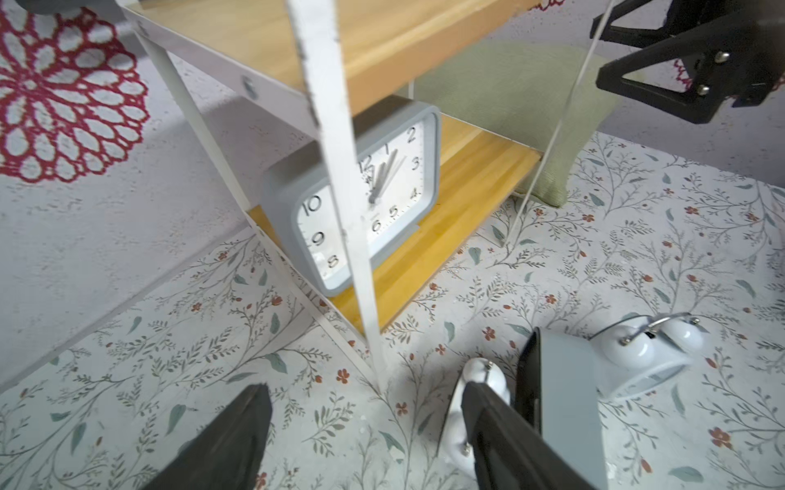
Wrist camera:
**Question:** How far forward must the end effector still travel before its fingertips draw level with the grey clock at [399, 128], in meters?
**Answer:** 0.138 meters

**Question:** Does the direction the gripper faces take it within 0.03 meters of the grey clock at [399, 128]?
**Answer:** no

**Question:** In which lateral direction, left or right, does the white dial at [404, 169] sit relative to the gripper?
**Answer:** right

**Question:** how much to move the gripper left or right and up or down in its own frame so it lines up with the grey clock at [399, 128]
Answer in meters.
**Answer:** right 0.017 meters, up 0.069 meters

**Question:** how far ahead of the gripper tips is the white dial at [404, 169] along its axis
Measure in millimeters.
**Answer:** 154 millimeters

